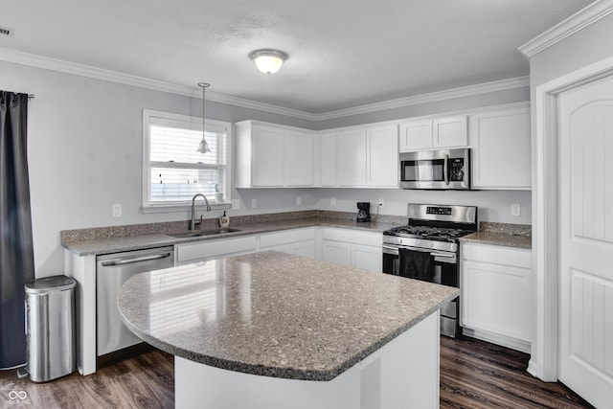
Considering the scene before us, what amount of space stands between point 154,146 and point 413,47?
2607 millimetres

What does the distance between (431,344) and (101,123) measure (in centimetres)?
324

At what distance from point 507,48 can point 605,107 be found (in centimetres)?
87

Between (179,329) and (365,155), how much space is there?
3.58m

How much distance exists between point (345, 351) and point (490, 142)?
306cm

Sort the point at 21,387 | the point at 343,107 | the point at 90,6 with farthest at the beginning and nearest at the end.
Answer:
the point at 343,107, the point at 21,387, the point at 90,6

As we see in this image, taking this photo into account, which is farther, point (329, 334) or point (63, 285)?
point (63, 285)

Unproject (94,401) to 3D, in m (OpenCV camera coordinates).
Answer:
(-1.39, 1.30, 2.42)

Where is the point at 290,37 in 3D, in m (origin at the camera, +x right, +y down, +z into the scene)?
(-0.11, -1.17, 2.58)

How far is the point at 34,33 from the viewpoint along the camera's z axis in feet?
8.21

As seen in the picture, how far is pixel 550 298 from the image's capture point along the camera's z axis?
2580 millimetres

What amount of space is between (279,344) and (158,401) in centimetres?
181

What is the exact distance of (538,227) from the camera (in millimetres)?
2617

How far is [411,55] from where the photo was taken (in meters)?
2.93

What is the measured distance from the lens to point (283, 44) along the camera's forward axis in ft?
8.87

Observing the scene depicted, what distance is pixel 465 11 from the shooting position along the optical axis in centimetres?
220

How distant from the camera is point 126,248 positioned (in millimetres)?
2924

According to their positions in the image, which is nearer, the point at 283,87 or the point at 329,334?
the point at 329,334

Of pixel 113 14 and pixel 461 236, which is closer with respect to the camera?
pixel 113 14

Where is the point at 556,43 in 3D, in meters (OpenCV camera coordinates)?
(1.67, -1.08, 2.46)

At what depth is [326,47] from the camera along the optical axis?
2.77m

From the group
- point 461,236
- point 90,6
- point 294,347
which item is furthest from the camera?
point 461,236

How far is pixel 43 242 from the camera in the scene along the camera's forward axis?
302cm
